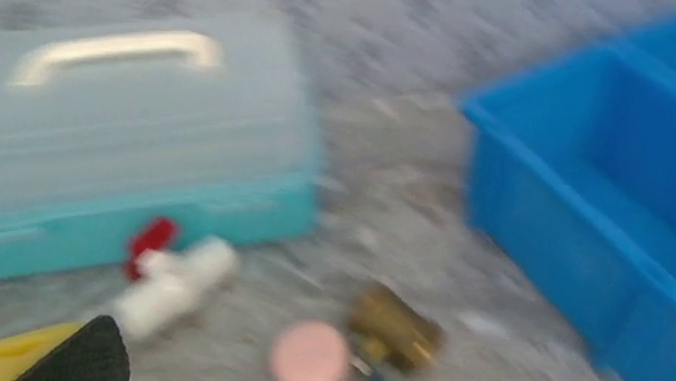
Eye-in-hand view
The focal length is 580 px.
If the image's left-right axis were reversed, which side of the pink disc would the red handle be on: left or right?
right
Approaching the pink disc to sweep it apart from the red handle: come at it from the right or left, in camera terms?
left
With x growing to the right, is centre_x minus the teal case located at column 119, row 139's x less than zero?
no
